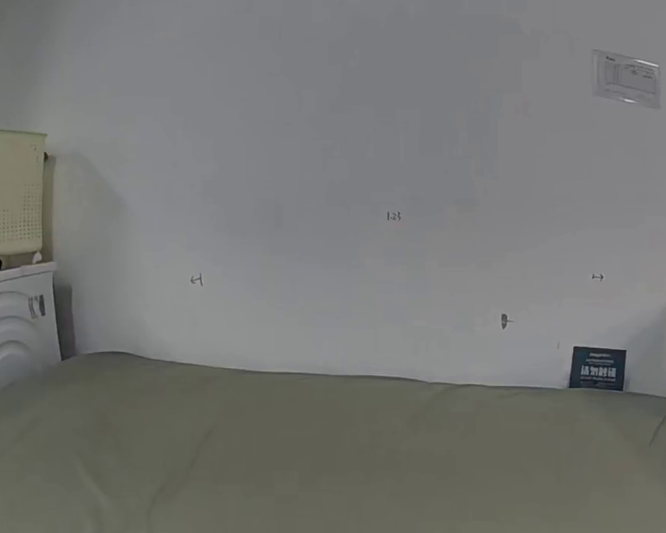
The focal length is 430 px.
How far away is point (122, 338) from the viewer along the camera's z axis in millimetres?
1497

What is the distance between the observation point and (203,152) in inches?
54.54

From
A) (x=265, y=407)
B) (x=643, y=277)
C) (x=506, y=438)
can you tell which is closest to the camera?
(x=506, y=438)

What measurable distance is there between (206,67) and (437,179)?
870 millimetres

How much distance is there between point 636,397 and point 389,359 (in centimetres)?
73.5

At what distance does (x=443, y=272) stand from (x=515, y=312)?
0.238m

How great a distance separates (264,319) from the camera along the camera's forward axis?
4.409 ft

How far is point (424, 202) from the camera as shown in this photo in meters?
1.210

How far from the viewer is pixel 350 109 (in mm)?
1259

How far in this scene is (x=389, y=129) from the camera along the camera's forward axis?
4.040ft

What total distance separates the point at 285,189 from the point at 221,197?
218 millimetres

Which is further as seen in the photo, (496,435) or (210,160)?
(210,160)

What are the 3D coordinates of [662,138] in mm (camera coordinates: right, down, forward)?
(939, -457, 1019)

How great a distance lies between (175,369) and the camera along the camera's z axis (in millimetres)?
1270

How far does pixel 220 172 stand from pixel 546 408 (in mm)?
1178

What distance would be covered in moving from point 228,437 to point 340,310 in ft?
1.901

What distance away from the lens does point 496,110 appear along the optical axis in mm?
1151

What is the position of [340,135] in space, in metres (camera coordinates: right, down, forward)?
(0.010, -0.387, 1.267)

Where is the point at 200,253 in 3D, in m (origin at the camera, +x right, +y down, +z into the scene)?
(-0.433, -0.056, 1.396)

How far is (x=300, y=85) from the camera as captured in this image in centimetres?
129.6

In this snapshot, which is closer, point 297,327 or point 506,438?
point 506,438

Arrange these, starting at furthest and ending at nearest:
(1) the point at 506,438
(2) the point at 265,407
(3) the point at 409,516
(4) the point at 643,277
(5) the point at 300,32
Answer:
(5) the point at 300,32 → (4) the point at 643,277 → (2) the point at 265,407 → (1) the point at 506,438 → (3) the point at 409,516

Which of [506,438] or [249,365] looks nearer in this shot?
[506,438]
